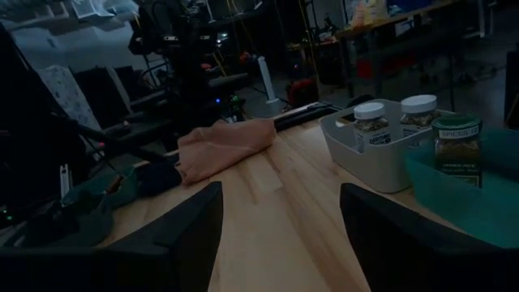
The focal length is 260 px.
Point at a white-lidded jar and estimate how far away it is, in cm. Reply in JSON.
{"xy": [371, 125], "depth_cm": 40.2}
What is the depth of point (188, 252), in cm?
6.6
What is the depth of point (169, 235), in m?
0.063
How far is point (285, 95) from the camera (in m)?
3.562
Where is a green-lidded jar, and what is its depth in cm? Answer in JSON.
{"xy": [456, 128], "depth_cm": 27.1}
